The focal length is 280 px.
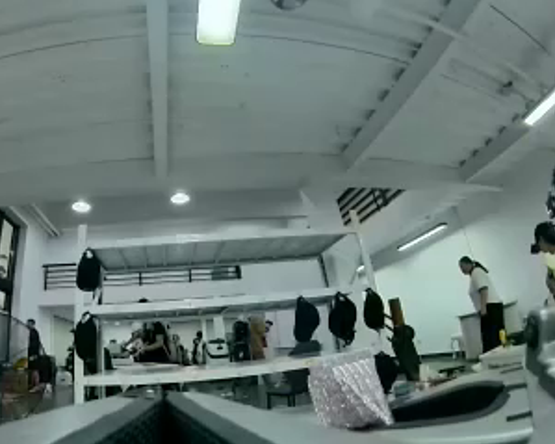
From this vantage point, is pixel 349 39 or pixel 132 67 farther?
pixel 349 39

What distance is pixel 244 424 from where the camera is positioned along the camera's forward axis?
0.07m

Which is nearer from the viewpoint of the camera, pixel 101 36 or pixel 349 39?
pixel 101 36

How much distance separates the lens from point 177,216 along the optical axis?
4.73 meters

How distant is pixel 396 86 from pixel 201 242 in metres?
1.98

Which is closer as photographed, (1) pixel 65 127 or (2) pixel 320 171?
(1) pixel 65 127

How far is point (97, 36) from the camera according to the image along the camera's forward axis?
1233mm

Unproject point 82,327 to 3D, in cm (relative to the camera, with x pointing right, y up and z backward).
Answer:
(-99.9, -56.8, -116.0)

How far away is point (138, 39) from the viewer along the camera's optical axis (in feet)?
4.49

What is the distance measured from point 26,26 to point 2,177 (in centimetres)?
159.8

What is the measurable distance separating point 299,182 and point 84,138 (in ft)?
6.53

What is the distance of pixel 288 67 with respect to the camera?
1.95m

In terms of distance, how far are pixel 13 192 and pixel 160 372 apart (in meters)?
2.13

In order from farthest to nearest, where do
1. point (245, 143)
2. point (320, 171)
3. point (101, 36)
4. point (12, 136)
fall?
point (320, 171) → point (245, 143) → point (12, 136) → point (101, 36)

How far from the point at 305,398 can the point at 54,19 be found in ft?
10.55

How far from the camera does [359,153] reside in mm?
2913

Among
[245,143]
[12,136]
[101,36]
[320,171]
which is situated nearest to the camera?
[101,36]

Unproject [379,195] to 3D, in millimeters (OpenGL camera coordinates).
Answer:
(1807, 465, -5266)

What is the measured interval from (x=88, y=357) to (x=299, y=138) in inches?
97.60

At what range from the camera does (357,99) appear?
2400 mm

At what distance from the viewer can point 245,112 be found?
87.73 inches

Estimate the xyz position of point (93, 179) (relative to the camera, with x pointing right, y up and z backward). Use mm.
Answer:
(-1575, 432, -2108)

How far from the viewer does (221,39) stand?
1266mm
